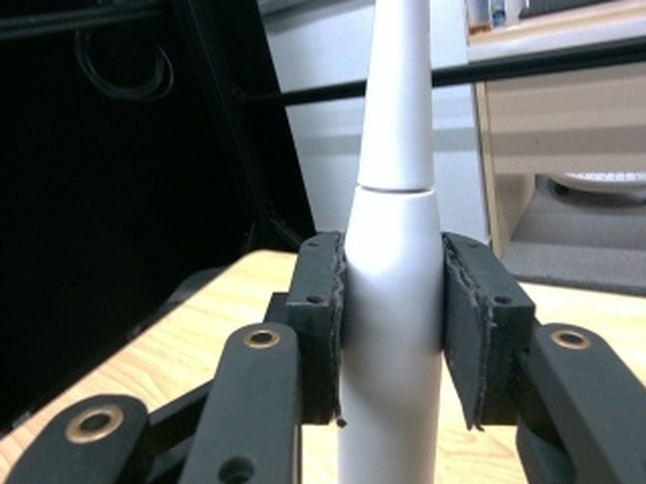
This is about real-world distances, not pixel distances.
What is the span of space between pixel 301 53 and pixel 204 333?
1.263 m

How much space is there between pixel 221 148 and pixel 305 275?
1508 millimetres

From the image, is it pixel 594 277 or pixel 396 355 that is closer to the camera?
pixel 396 355

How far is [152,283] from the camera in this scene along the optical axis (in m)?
1.354

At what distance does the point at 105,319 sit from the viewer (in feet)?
4.107

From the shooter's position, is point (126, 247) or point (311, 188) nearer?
point (126, 247)

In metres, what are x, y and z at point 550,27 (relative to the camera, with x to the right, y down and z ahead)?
(0.575, -0.544, 1.065)

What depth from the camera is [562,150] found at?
116.6 centimetres

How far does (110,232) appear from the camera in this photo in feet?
4.079

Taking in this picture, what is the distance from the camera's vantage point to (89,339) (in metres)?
1.222

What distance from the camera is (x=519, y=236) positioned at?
149.3 cm

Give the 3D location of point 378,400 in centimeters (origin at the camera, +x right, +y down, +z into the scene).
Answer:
(1.3, 3.6, 9.8)

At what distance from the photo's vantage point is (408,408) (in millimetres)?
99

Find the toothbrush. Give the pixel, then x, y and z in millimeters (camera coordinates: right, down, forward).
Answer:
[386,303], at (14, 13, 92)

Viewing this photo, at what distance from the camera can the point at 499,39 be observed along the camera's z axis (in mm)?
1133

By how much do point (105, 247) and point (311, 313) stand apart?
1.301 metres

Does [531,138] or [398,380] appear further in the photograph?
[531,138]

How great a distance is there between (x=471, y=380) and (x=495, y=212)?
4.501ft
